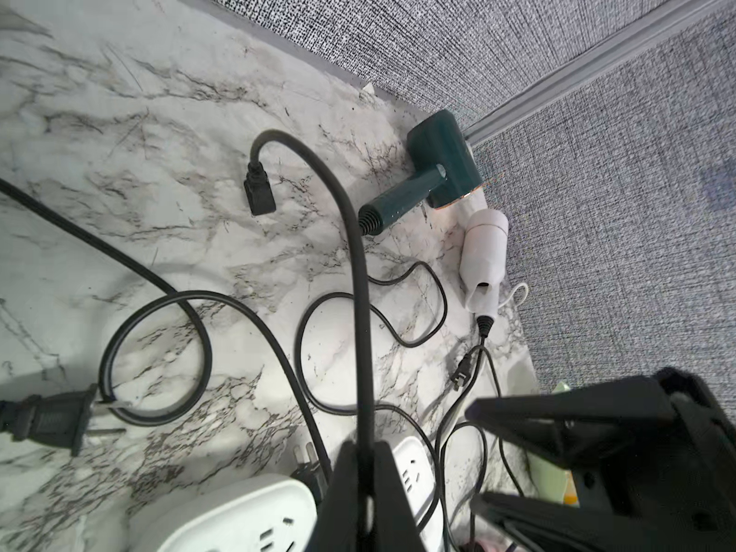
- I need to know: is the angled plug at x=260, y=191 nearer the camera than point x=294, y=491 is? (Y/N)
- N
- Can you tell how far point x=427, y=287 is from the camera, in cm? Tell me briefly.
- The range from the camera to point x=427, y=287 is 41.0 centimeters.
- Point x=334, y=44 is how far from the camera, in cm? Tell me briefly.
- In camera coordinates, point x=334, y=44 has a depth of 37.4 centimeters.
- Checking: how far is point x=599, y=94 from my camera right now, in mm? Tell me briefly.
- The distance from the camera to point x=599, y=94 is 593 millimeters.
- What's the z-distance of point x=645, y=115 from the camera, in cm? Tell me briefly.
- The range from the camera to point x=645, y=115 is 55.8 centimeters.
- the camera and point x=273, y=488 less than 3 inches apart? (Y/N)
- N
